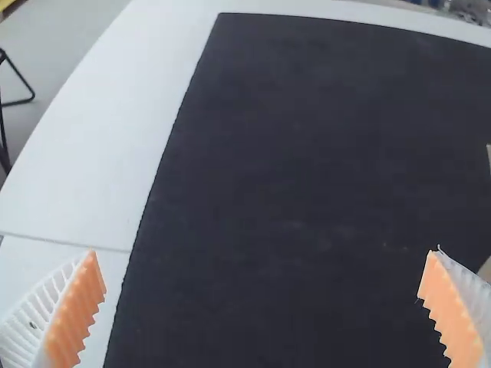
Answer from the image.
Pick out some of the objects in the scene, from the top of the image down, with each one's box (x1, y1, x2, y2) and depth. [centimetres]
1. black mat: [104, 15, 491, 368], 54.7 cm
2. black metal stand: [0, 48, 35, 175], 151.3 cm

